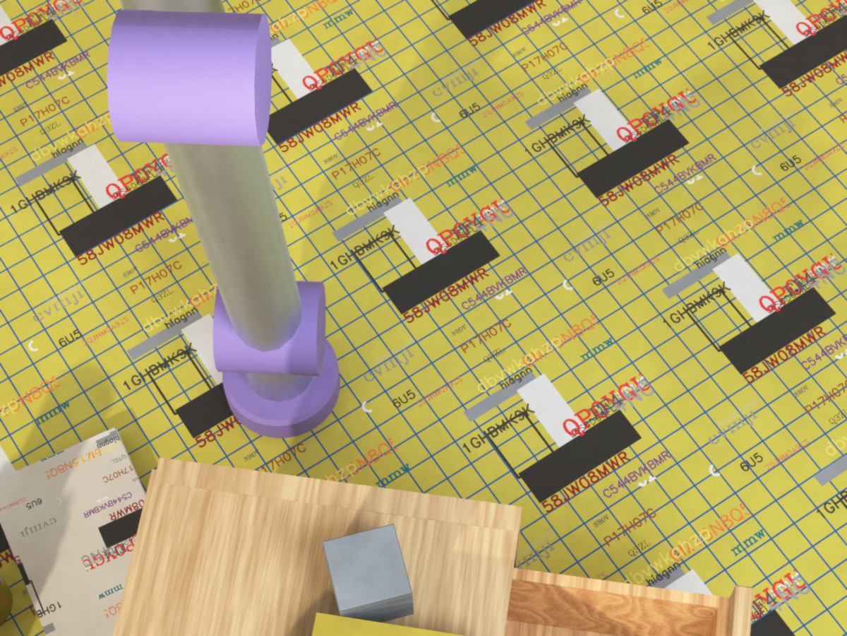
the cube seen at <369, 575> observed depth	1.11 metres.
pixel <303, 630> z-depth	1.15 metres.
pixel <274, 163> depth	1.66 metres.
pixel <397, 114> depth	1.69 metres.
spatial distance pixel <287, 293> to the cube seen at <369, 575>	0.30 metres.
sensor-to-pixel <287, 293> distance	1.34 metres.
